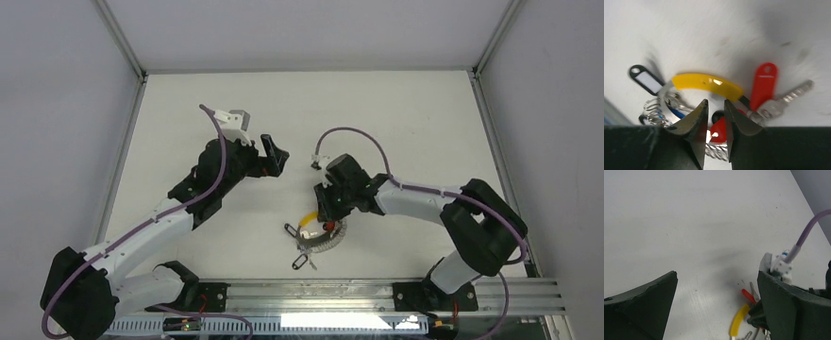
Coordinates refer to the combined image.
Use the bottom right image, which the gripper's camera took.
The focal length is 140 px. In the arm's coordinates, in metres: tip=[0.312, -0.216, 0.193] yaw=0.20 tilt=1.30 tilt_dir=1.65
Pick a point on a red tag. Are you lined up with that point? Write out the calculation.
Red tag: at (748, 295)
Going straight down, the gripper lands at: (685, 293)
Error right in the image ~ 0.154 m
Error up in the image ~ 0.001 m
Image right, in the arm's axes = (cos(yaw), sin(yaw)) = (cos(0.20), sin(0.20)) = (0.980, 0.199)
Image up, in the arm's axes = (-sin(yaw), cos(yaw)) = (-0.199, 0.980)
Move = error right * image right + error up * image up = 0.154 * (0.980, 0.199) + 0.001 * (-0.199, 0.980) = (0.151, 0.032) m
Target = tip + move = (0.312, -0.216) + (0.151, 0.032) = (0.463, -0.184) m
Distance to move = sqrt(0.151**2 + 0.032**2) = 0.154 m
Lined up (within 0.02 m)? 0.154 >= 0.02, so no
